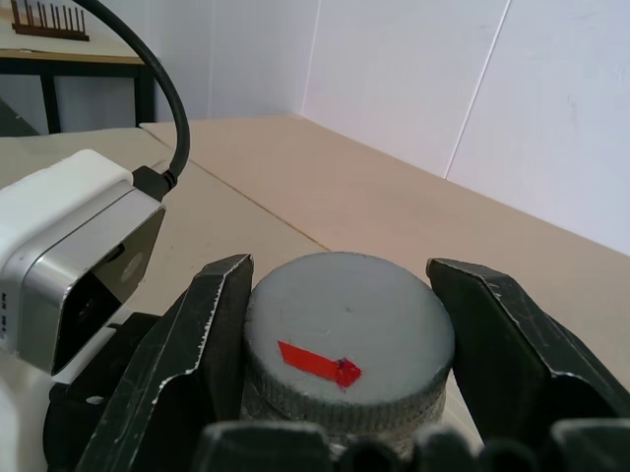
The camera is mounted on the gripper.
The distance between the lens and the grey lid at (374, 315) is 8.4 centimetres.
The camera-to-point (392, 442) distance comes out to 6.8 centimetres.
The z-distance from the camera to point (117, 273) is 10.8 centimetres.
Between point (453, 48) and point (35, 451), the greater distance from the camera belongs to point (453, 48).
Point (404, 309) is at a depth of 8.7 centimetres.
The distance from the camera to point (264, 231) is 43.7 centimetres.
